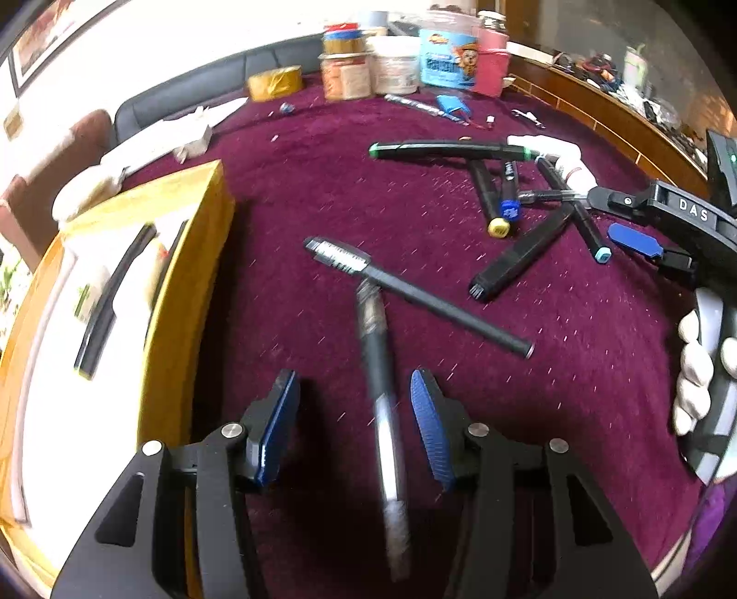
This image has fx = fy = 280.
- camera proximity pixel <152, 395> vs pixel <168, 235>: pixel <152, 395>
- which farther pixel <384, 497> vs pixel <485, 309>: pixel <485, 309>
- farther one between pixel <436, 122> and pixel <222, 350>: pixel <436, 122>
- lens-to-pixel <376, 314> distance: 5.6 inches
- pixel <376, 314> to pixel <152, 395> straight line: 4.3 inches
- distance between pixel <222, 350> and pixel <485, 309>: 5.7 inches
